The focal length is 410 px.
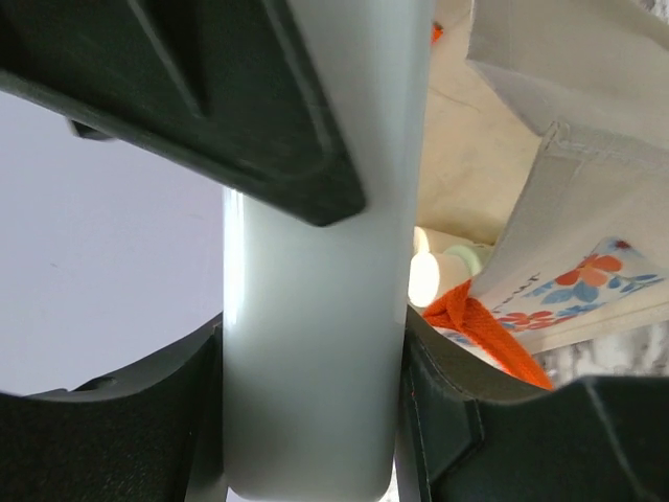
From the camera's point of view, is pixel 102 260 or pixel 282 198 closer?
pixel 282 198

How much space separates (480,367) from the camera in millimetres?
84

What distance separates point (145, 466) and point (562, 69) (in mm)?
229

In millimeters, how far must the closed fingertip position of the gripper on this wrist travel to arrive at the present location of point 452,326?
67

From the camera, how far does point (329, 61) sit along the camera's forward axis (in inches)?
3.29

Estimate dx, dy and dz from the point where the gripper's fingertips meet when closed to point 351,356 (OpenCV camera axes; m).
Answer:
(0.010, 0.004, -0.056)

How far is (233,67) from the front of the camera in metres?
0.072

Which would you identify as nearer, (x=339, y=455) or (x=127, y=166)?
(x=339, y=455)

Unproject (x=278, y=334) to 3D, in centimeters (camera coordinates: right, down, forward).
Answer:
(-1.3, 1.7, 9.1)

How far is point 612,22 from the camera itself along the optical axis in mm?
224

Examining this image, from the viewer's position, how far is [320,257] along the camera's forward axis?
0.292 feet

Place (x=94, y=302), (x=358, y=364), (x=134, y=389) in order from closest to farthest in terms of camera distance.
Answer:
(x=134, y=389) → (x=358, y=364) → (x=94, y=302)

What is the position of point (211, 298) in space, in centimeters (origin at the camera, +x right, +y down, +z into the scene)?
(-18.8, 6.2, 60.7)

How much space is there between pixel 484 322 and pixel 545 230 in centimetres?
4.8

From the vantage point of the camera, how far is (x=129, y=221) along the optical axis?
0.560m

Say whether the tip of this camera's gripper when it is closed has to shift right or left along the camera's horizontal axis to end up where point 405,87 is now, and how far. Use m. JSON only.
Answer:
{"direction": "right", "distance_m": 0.021}

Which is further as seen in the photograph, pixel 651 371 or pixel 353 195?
pixel 651 371

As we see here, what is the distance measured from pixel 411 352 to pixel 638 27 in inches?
10.23

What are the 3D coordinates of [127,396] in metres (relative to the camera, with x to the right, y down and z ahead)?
(-0.032, 0.021, 0.062)

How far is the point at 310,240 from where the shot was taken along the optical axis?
0.089 metres

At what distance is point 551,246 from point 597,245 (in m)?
0.061

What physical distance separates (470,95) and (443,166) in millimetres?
81

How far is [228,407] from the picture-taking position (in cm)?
9.5

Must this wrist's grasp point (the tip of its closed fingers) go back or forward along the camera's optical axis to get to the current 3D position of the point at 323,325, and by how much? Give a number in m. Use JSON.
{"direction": "back", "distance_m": 0.058}

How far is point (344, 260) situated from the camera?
0.090m

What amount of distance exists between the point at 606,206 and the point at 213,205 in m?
0.529

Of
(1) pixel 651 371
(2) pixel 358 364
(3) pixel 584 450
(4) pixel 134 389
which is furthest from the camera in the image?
(1) pixel 651 371
